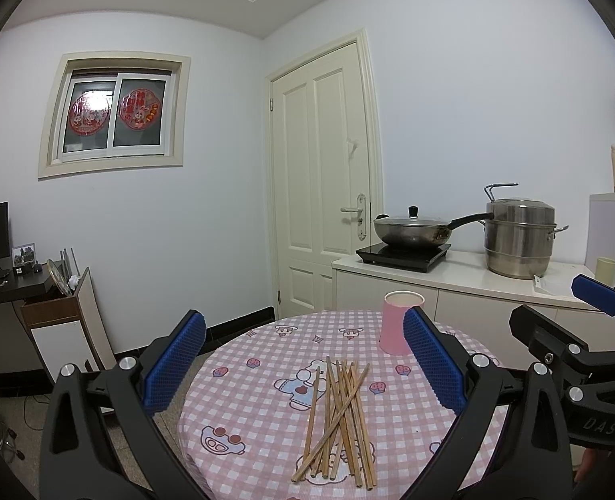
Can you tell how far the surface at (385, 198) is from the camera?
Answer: 120.7 cm
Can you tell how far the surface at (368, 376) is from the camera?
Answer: 37.7 cm
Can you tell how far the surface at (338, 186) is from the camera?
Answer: 140.7 cm
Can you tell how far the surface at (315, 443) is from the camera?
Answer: 24.4 cm
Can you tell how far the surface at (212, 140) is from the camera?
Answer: 153.3 cm
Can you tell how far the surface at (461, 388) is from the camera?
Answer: 6.0 cm
